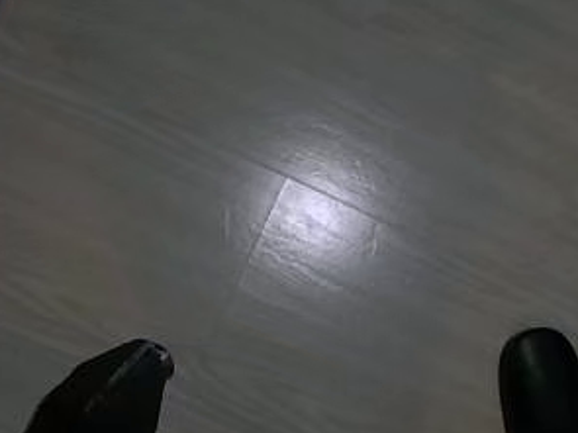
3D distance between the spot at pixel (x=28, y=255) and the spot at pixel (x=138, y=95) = 14.9 centimetres.
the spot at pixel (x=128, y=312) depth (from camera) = 60.4 centimetres.
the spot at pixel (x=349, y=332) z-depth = 61.0 centimetres.
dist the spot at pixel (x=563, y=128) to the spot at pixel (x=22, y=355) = 45.8 centimetres.
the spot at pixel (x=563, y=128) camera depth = 64.6 centimetres.
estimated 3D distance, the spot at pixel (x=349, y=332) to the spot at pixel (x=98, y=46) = 29.7 centimetres.
